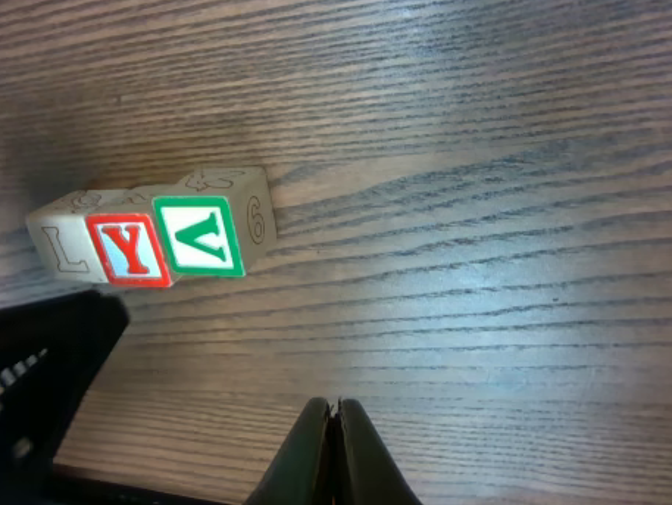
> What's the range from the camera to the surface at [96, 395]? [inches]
10.9 in
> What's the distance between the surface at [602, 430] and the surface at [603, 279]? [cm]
6.9 cm
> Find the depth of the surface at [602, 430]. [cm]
18.7 cm
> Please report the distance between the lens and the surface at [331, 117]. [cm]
16.0 cm
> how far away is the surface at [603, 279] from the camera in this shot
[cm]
15.9 cm
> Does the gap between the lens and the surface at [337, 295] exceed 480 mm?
no
